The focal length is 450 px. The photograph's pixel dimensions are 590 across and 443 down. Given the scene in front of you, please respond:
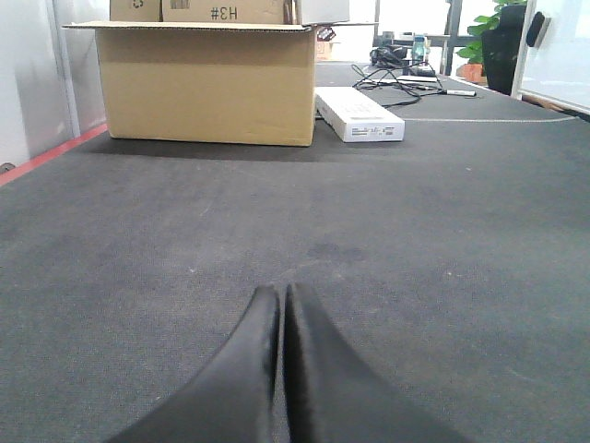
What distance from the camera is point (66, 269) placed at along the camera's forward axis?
0.493 meters

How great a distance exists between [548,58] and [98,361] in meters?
1.628

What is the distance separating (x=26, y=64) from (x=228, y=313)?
2.662ft

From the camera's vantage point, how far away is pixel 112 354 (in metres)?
0.369

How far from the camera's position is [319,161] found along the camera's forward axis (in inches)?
35.01

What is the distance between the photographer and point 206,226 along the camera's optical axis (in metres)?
0.603

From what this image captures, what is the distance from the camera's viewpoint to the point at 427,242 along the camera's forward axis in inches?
22.19

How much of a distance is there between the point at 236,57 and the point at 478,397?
2.557 ft

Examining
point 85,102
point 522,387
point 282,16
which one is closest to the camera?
point 522,387

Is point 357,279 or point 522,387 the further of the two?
point 357,279

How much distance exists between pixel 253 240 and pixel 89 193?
313mm

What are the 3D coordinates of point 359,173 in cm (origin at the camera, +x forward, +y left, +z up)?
(82.2, -13.6, 4.9)

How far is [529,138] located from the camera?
106.6 cm

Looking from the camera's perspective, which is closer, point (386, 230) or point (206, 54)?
point (386, 230)

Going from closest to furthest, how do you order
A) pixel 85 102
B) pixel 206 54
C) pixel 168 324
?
pixel 168 324 → pixel 206 54 → pixel 85 102

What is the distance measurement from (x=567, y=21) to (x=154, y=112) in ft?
4.118

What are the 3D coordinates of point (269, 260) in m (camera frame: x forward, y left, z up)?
(0.516, 0.017, -0.067)

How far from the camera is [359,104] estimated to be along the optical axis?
1213 millimetres

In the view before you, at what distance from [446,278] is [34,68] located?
93.2 cm

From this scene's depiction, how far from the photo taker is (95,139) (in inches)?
40.46

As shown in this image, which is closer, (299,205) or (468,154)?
(299,205)

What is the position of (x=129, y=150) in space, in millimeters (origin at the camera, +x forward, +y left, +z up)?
(947, 320, 104)

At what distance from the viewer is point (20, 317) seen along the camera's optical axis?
414 millimetres
